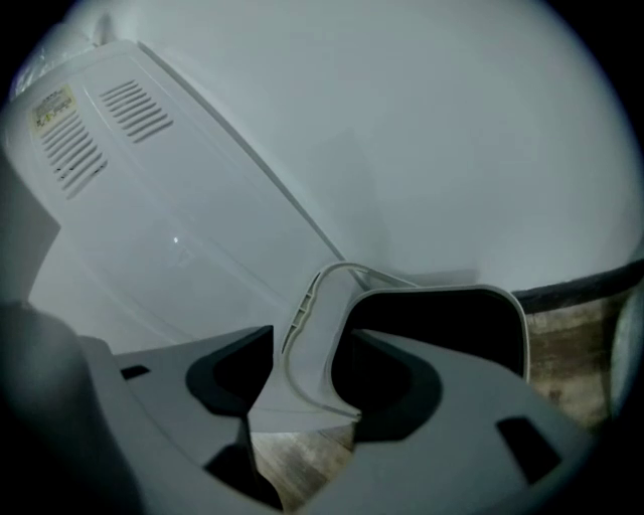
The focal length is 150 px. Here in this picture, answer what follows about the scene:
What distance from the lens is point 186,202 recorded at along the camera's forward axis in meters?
0.12

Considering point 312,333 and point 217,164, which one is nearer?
point 217,164

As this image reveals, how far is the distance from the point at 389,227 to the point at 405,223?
19 mm

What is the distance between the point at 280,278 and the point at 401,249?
6.43 inches

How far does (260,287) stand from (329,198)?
13.5 centimetres

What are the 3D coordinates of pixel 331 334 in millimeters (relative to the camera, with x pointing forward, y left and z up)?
(241, -21, -133)

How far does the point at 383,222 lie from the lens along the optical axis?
0.17 meters

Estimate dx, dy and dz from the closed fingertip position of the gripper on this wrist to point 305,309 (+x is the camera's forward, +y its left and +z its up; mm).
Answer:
(104, 13, -23)

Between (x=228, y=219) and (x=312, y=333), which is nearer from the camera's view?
(x=228, y=219)

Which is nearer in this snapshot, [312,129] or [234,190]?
[312,129]

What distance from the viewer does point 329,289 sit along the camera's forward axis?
0.808 ft

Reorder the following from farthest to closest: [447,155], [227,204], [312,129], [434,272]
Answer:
[434,272]
[227,204]
[312,129]
[447,155]

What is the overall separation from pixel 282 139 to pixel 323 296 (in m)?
0.22

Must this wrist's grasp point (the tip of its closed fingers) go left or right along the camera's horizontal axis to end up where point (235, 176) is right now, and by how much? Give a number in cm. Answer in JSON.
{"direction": "left", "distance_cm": 9.1}

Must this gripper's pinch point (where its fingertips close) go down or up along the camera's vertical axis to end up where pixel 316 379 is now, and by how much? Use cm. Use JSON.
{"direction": "down", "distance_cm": 14.8}

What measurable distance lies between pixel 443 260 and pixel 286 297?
0.697ft

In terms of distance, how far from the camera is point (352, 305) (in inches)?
11.30

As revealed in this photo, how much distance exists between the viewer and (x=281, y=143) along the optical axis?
5.67 inches

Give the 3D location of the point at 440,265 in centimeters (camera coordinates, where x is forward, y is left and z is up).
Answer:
(17.5, -16.5, -1.2)

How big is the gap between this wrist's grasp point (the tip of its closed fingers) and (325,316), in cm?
13.7

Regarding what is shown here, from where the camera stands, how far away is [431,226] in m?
0.15

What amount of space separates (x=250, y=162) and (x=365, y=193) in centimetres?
14.6

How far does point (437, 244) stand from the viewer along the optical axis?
158mm

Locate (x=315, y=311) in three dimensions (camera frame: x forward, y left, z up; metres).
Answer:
(0.222, 0.005, -0.084)

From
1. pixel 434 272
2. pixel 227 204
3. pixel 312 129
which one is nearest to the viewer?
pixel 312 129

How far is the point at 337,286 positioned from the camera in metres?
0.26

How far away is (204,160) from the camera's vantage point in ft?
0.42
